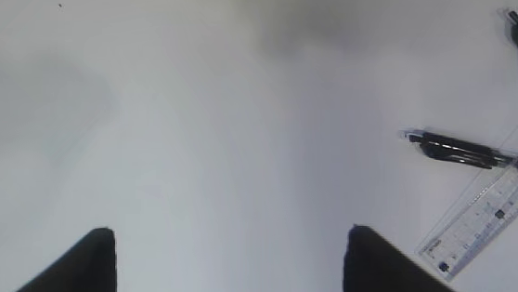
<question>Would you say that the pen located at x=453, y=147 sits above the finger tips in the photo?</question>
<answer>yes</answer>
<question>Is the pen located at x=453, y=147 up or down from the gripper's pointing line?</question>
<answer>down</answer>
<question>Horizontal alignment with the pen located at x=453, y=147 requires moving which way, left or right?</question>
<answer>right</answer>
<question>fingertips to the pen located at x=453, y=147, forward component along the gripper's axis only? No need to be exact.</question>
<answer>18 centimetres</answer>
